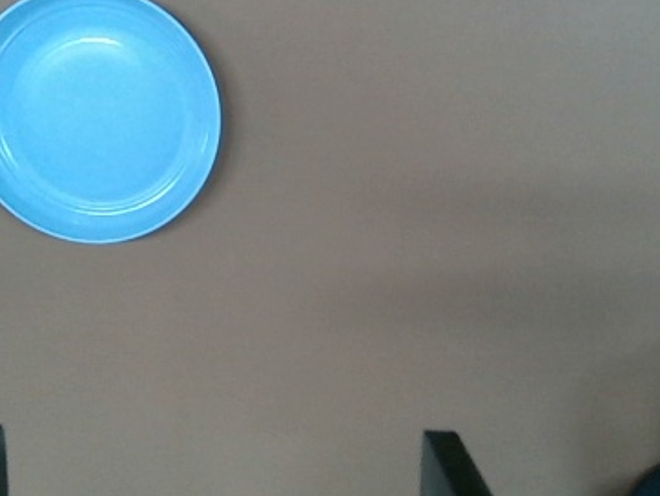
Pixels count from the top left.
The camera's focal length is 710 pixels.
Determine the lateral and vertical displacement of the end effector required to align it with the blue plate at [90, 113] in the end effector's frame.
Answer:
left: 0.124 meters / up: 0.074 meters
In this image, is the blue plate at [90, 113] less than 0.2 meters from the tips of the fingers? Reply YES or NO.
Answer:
NO
